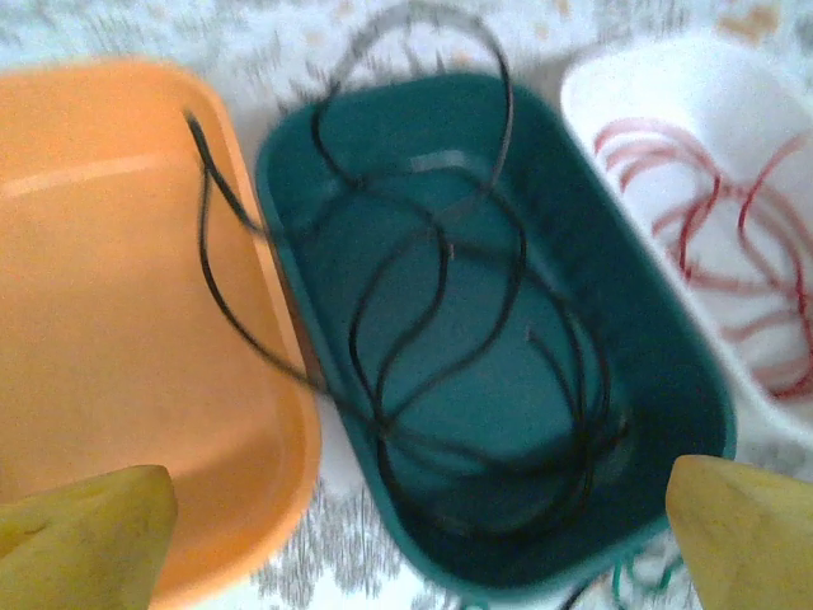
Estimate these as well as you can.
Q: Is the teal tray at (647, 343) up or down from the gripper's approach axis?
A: Move the gripper down.
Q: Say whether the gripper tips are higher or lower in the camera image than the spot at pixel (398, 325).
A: In the camera image, the gripper tips appear lower than the spot at pixel (398, 325).
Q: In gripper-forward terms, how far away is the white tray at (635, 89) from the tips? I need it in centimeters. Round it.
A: Looks like 29 centimeters.
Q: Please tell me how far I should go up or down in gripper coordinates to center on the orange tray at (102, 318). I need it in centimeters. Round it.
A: Shift 4 centimeters down.
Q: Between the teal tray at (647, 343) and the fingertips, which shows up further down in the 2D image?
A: The fingertips are further down in the 2D image.
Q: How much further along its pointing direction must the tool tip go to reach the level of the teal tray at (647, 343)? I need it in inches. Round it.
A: Still 6 inches.
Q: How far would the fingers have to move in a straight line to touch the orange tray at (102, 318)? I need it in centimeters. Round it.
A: Something like 23 centimeters.
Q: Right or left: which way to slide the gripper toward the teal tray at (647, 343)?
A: Right, that's it.
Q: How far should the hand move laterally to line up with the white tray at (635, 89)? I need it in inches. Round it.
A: My estimate is 6 inches right.
